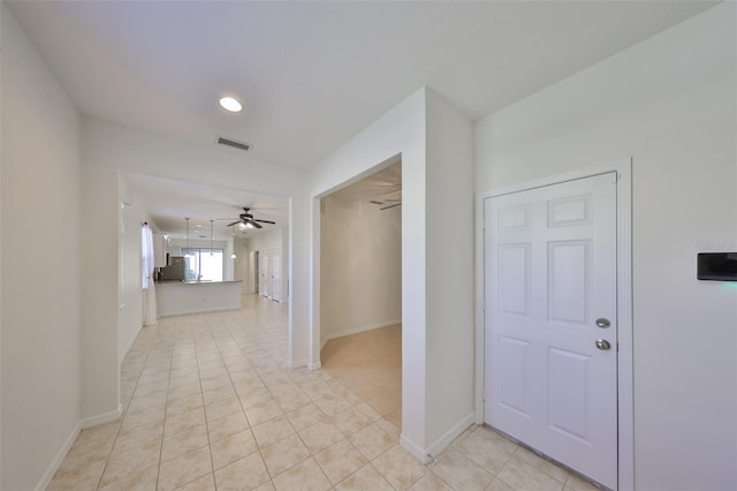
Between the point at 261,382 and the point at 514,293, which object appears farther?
the point at 261,382

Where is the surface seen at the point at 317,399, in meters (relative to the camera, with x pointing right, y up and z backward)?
(-0.54, -1.61, -2.65)

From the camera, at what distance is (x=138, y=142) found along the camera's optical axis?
246 cm

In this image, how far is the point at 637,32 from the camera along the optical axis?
1.44 meters

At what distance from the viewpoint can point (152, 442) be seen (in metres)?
2.02

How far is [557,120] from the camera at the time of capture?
183 centimetres

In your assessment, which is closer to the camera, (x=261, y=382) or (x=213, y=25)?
(x=213, y=25)

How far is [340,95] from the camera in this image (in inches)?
77.7

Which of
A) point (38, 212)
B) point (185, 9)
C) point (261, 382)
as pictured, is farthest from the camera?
point (261, 382)

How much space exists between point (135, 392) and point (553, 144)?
15.2 ft

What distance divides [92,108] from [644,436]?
4.55 meters

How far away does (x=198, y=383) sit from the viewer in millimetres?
3004

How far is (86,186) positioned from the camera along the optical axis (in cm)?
222

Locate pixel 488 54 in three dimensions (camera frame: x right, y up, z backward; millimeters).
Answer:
(753, 1192, -1588)

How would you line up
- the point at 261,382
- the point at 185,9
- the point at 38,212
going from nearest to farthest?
1. the point at 185,9
2. the point at 38,212
3. the point at 261,382

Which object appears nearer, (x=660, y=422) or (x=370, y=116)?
(x=660, y=422)

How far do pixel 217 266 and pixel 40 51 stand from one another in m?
12.6

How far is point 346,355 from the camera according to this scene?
389cm

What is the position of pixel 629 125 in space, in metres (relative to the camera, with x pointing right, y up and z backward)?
(1.58, 0.73, -1.54)

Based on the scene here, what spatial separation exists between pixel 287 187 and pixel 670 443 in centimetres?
389

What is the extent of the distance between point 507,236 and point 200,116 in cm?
283

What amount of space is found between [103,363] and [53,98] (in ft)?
7.00

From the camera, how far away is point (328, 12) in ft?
4.30
